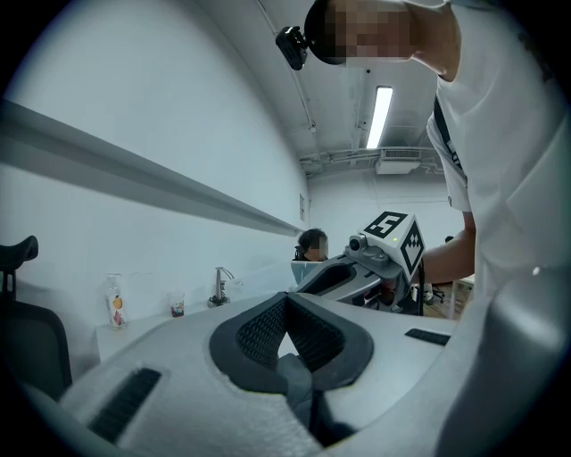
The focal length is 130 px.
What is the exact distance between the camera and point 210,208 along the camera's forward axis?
2.898 feet

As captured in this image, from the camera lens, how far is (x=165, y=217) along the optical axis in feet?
1.948

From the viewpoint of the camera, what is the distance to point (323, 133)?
2.193 meters

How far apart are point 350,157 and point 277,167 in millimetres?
1953

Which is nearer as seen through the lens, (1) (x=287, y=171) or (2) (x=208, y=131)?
(2) (x=208, y=131)

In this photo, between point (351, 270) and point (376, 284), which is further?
point (351, 270)

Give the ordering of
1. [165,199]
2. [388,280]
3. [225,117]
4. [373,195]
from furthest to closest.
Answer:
[373,195] > [225,117] > [165,199] > [388,280]

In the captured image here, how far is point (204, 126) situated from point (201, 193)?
425 mm

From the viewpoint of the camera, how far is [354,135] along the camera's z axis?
201.2cm

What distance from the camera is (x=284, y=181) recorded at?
1.840 metres

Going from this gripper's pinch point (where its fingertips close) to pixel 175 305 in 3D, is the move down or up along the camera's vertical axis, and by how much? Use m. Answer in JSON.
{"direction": "down", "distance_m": 0.340}

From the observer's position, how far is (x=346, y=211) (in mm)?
2998

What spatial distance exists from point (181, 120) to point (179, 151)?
18.5 cm

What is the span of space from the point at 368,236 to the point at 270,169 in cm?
149.7

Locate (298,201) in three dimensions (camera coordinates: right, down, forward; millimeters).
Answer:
(259, -500, 2457)

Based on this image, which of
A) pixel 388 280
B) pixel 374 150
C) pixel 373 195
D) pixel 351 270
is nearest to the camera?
pixel 388 280

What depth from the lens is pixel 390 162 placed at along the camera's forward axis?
2.226 meters

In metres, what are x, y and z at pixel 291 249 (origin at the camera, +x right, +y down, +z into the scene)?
(0.126, 0.384, 2.439)

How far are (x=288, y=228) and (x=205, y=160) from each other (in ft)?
5.903

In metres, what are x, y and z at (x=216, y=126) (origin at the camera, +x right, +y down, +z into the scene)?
(-0.456, -0.686, 0.729)

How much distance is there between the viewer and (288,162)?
2060 millimetres

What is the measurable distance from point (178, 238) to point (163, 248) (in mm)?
105

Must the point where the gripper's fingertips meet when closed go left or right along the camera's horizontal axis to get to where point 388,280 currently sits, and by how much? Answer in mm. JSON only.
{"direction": "right", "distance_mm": 114}

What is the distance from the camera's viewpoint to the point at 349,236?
2.908m

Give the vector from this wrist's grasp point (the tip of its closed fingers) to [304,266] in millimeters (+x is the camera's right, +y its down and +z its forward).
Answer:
(126, 198, 761)

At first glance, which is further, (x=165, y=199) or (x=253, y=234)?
(x=253, y=234)

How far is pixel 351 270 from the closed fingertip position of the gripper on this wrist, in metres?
0.103
